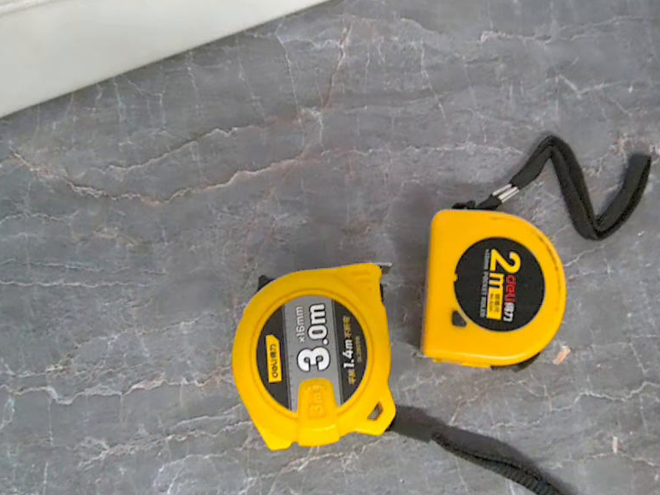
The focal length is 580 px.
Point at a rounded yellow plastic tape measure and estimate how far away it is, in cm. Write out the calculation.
Location: (309, 345)
Endpoints: (233, 367), (389, 349)
Size in pixels = √((389 - 233)² + (367 - 349)²) = 157 px
Actual size ≈ 5.7 cm
Depth = focal length × actual size / size in pixels = 580 × 5.7 / 157 = 21.1 cm
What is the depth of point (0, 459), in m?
0.225
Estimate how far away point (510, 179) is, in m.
0.260
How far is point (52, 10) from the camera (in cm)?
20.5
